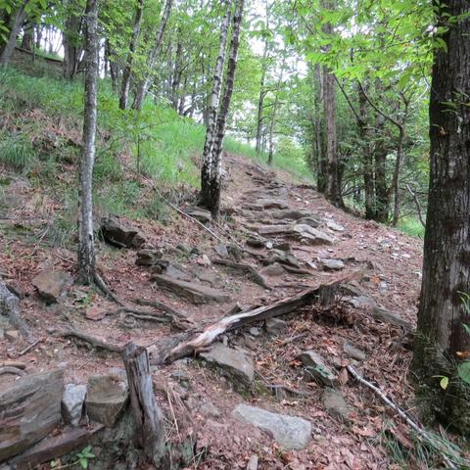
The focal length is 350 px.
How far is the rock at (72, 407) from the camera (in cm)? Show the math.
Opposite edges: (77, 383), (69, 425)
Actual size ≈ 31.4 cm
Size in the image = √((77 − 69)² + (425 − 383)²) = 43 px
Distance from the camera = focal length × actual size / size in the image = 350 × 31.4 / 43 = 255.6 cm
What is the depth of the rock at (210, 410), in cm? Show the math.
Opposite edges: (199, 409), (220, 413)
Actual size ≈ 18.2 cm
Size in the image = √((220 − 199)² + (413 − 409)²) = 21 px
Distance from the camera = focal length × actual size / size in the image = 350 × 18.2 / 21 = 303.3 cm
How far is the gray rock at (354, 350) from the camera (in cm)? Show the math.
Opposite edges: (342, 345), (366, 359)
Actual size ≈ 31.8 cm
Size in the image = √((366 − 342)² + (359 − 345)²) = 28 px
Distance from the camera = focal length × actual size / size in the image = 350 × 31.8 / 28 = 397.5 cm
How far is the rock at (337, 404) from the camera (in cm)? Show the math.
Opposite edges: (324, 388), (347, 422)
Actual size ≈ 39.2 cm
Size in the image = √((347 − 324)² + (422 − 388)²) = 41 px
Distance from the camera = focal length × actual size / size in the image = 350 × 39.2 / 41 = 334.6 cm
